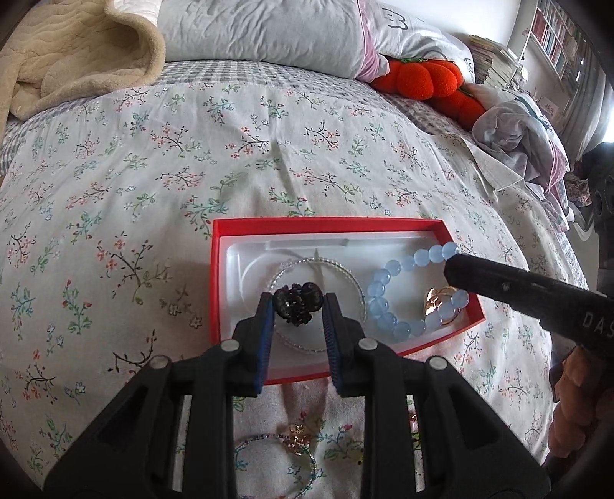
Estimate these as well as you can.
Q1. Give me the range from the camera to the gold charm at (295, 441). Use cm.
A1. The depth is 11.2 centimeters.

Q2. Give a pixel on the red box, and its distance along the optical axis in cm.
A2. (215, 276), 11.7 centimeters

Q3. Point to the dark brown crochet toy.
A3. I don't see any dark brown crochet toy in this image.

